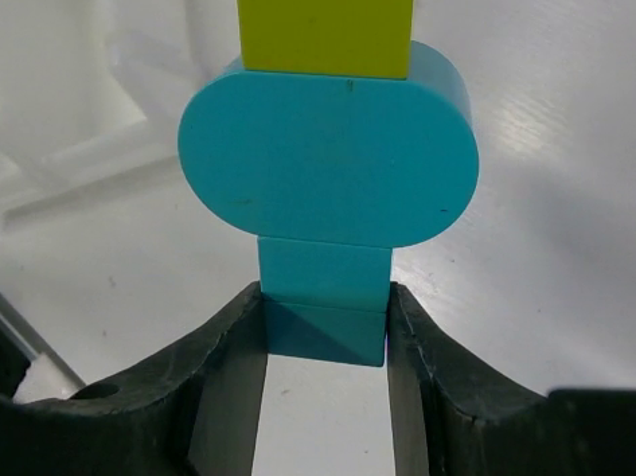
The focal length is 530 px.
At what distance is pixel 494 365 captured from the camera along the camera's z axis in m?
0.27

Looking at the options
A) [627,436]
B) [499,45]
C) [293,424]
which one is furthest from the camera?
[293,424]

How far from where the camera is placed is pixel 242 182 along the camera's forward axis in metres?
0.11

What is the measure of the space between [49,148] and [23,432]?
14.76 inches

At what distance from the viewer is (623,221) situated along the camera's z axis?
0.804 ft

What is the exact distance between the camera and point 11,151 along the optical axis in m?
0.36

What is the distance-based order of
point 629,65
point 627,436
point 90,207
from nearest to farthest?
1. point 627,436
2. point 629,65
3. point 90,207

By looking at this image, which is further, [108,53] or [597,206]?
[108,53]

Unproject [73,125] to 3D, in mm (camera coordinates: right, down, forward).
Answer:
(-179, -82, 393)

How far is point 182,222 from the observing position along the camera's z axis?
37.3 centimetres

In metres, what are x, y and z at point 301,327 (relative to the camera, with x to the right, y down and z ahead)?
(-0.004, 0.023, 0.137)

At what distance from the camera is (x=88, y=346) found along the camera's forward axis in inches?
16.47

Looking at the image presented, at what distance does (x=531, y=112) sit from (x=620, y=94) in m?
0.04

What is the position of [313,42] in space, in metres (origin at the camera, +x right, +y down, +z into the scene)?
(-0.001, -0.034, 0.092)

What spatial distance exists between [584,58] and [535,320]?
134 millimetres

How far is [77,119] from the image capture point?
39.8cm

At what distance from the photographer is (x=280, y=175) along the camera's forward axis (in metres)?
0.11

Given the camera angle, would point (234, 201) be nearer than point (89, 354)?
Yes

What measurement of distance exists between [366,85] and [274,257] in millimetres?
48

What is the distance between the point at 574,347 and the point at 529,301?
3.1cm

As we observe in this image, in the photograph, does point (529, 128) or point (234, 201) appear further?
point (529, 128)

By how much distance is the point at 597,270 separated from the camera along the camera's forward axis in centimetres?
25.1

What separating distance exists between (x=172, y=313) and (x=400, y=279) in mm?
171
